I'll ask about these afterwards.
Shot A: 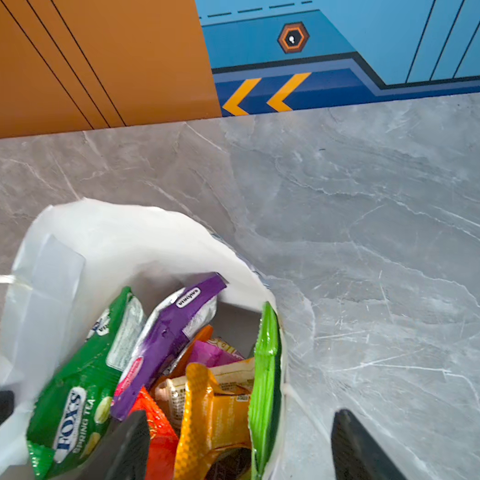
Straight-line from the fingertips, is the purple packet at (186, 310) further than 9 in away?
No.
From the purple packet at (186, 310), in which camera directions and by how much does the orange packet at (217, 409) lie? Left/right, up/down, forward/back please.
Right by 1.3 in, down by 2.0 in, back by 2.6 in.
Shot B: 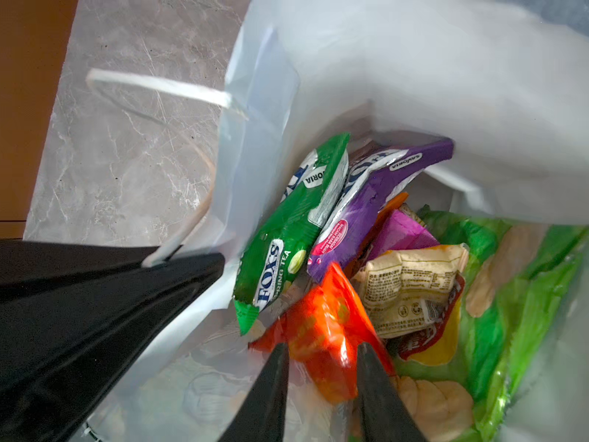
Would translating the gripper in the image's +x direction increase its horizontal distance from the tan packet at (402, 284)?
No.
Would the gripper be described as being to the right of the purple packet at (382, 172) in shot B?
No.
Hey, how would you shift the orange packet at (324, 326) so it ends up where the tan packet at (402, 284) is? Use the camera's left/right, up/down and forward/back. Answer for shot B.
Right by 2.3 in, up by 0.5 in, forward by 1.6 in.
